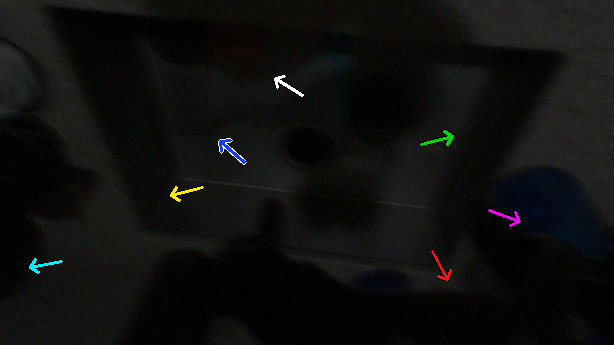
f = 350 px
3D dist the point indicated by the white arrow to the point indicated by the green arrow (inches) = 12.1
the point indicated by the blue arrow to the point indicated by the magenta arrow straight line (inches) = 19.4
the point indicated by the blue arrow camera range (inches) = 25.9
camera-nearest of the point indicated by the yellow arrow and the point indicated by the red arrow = point indicated by the red arrow
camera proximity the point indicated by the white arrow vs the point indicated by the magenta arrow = point indicated by the magenta arrow
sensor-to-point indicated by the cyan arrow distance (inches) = 27.6
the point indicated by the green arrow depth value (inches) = 23.1
